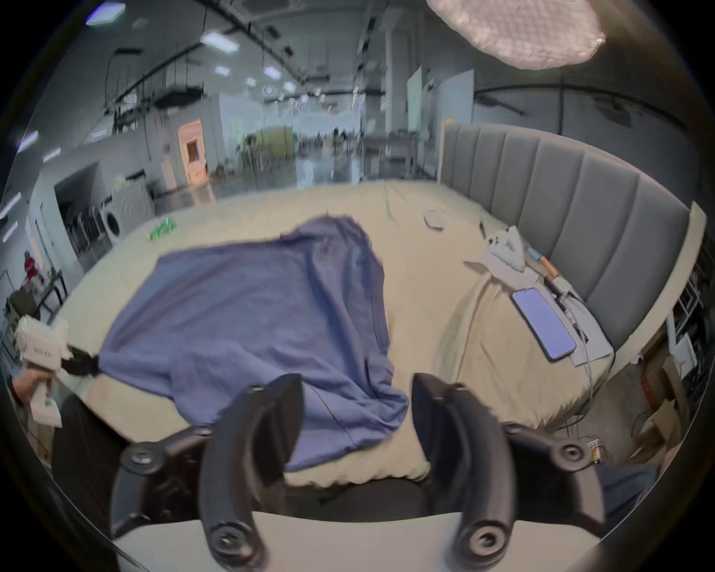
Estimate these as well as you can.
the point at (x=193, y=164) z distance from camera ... 484.1 cm.
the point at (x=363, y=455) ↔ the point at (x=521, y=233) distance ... 71.5 cm.
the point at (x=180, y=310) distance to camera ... 32.3 cm.
